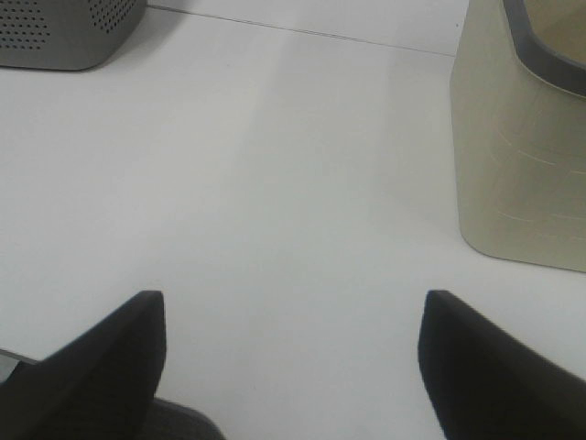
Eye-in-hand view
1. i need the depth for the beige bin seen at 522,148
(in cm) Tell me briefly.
26.7cm, roughly.
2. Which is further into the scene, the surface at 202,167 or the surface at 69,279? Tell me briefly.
I'd go with the surface at 202,167.
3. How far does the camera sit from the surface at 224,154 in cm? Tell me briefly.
Depth: 41.0cm.
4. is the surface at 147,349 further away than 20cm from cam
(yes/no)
No
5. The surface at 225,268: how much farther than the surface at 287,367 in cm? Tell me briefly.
My estimate is 4.4cm.
